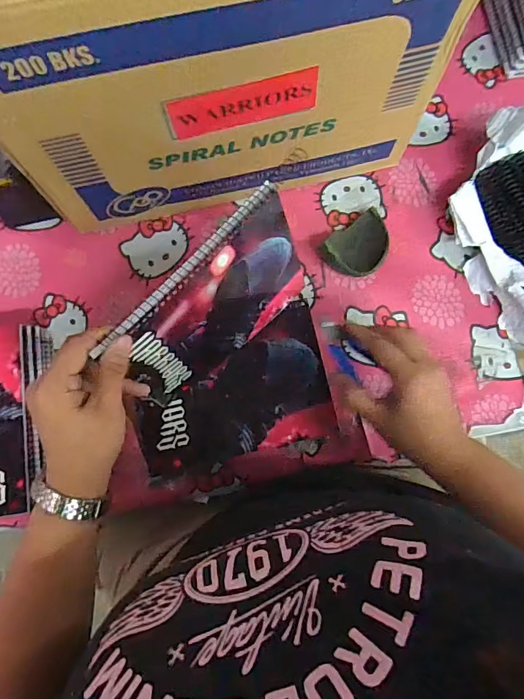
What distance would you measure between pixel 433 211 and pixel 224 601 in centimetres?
51.0

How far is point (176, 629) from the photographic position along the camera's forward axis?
0.236m

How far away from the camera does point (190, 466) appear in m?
0.511

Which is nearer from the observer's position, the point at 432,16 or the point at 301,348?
the point at 432,16

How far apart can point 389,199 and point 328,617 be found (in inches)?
19.47

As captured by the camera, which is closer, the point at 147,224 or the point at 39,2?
the point at 39,2

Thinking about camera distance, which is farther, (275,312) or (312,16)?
(275,312)

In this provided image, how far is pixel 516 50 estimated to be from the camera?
0.577 m

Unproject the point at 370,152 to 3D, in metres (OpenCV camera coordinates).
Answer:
(0.129, -0.234, 0.533)

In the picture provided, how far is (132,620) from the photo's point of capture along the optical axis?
0.252 m

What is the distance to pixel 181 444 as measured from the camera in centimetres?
46.3

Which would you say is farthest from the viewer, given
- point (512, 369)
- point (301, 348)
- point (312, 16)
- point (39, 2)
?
point (512, 369)

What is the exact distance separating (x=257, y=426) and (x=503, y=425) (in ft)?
0.976

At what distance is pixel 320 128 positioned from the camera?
46.4 centimetres

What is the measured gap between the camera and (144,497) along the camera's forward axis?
1.652ft

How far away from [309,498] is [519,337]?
312mm

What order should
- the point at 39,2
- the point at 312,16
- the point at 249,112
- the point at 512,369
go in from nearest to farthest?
1. the point at 39,2
2. the point at 312,16
3. the point at 249,112
4. the point at 512,369

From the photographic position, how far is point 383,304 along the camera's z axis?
0.545 m

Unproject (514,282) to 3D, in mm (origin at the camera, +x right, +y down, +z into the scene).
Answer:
(285, -75, 505)

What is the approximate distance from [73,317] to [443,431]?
42.9cm

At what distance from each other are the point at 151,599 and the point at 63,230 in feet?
1.509

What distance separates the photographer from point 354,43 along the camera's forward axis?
0.370 m

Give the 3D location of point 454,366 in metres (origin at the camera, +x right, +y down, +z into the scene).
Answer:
(0.229, 0.020, 0.534)
